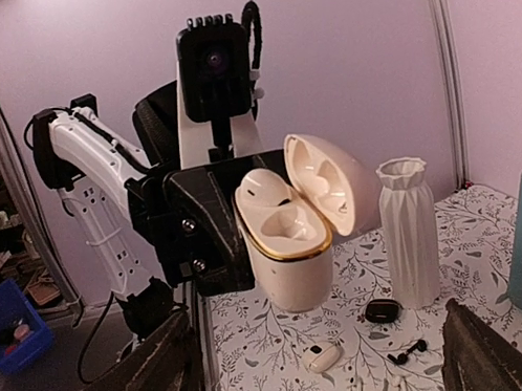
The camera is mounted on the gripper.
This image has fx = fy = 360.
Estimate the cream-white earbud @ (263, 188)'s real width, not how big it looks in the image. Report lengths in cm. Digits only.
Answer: 1.7
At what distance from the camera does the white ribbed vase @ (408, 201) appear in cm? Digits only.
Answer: 46.6
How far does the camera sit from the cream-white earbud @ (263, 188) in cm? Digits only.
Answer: 11.8
